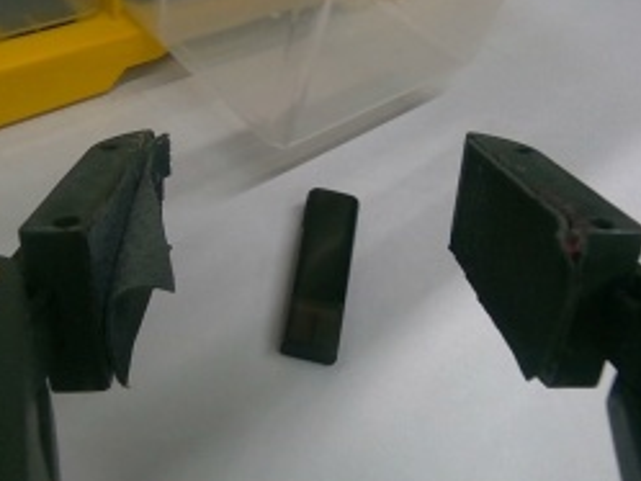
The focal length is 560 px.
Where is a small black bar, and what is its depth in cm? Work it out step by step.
Pixel: (323, 276)
Opposite edges: (294, 271), (347, 280)
Apparent size = √((347 − 294)² + (280 − 271)²) = 54 px
True size ≈ 1.7 cm
Distance = focal length × true size / apparent size = 560 × 1.7 / 54 = 17.6 cm
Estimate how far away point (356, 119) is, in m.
0.240
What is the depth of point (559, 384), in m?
0.085
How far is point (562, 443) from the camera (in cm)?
15.3
